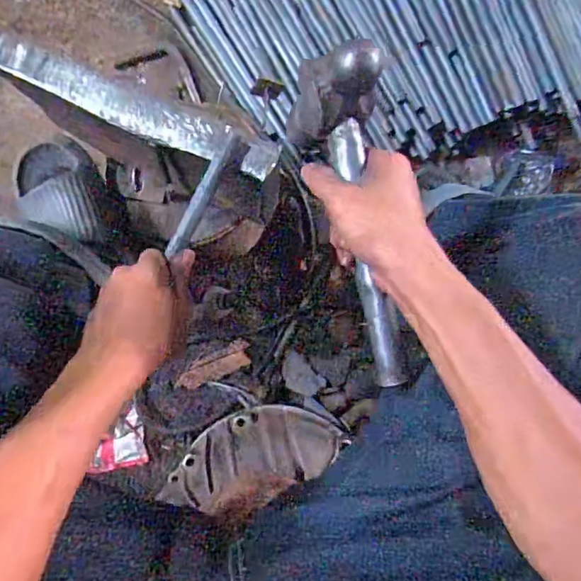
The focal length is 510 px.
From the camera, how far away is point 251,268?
82.7 cm

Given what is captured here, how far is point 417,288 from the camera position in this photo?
0.343 metres

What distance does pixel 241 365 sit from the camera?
0.823 m

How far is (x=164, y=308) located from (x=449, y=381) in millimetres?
217

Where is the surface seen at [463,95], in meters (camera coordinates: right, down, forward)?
(0.270, -0.305, 0.797)

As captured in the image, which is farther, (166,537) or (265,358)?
(265,358)

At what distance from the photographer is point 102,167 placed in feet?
2.102

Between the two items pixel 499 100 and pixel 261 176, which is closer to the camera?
pixel 261 176

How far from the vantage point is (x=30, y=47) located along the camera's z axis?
1.599 feet

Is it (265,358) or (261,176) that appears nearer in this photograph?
(261,176)

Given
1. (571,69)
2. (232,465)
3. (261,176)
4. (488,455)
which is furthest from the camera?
(571,69)

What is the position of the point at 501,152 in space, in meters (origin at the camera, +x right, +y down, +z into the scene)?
(0.343, -0.224, 0.831)

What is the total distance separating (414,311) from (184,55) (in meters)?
0.683

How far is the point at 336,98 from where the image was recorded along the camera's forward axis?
1.162ft

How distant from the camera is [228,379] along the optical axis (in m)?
0.821

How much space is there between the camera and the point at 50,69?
19.10 inches

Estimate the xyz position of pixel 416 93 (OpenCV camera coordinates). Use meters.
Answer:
(0.200, -0.312, 0.806)

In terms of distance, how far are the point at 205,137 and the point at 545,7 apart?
2.065 ft

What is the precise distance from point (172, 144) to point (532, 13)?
64.1 cm

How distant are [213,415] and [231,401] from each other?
3.6 cm

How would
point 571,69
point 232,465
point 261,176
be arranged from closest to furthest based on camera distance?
point 261,176 → point 232,465 → point 571,69

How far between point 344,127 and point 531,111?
21.72 inches

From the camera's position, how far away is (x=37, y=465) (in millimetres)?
284
